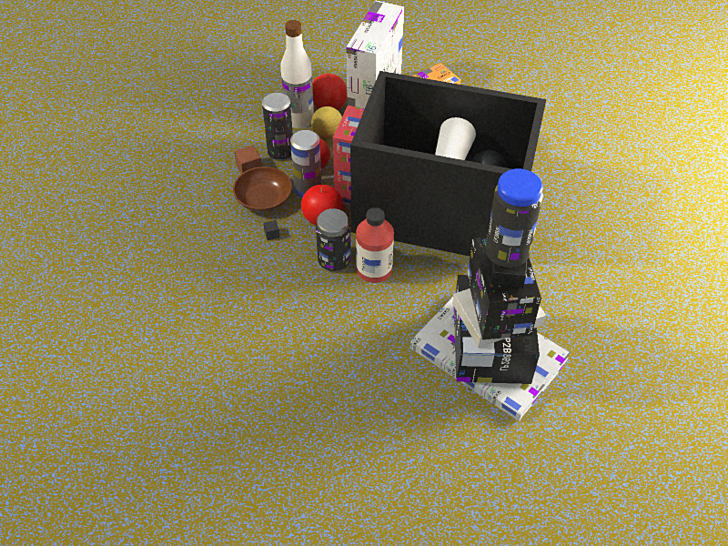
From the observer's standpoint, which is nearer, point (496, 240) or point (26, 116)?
point (496, 240)

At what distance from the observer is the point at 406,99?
1.641 m

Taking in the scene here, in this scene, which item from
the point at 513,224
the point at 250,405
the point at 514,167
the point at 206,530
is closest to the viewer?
the point at 513,224

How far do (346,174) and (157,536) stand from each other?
71.2cm

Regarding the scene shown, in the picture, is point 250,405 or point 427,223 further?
point 427,223

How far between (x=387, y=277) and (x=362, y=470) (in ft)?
1.224

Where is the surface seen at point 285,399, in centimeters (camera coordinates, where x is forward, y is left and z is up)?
(145.1, 12.6, -20.4)

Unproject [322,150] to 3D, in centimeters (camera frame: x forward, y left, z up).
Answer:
(173.3, 7.9, 23.5)

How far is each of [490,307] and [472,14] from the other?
103.1 cm

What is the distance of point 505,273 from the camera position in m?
1.285

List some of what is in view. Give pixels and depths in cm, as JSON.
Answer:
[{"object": "can", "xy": [278, 125], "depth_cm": 171.5}, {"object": "cube", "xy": [271, 230], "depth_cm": 164.4}]

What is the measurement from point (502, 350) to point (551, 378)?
140 mm

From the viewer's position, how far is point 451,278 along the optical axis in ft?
5.271

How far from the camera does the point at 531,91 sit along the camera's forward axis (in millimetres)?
1925

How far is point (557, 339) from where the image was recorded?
5.005 ft

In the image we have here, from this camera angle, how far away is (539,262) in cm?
163.1

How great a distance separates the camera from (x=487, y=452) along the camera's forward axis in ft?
4.571

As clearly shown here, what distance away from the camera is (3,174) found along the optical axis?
1765mm
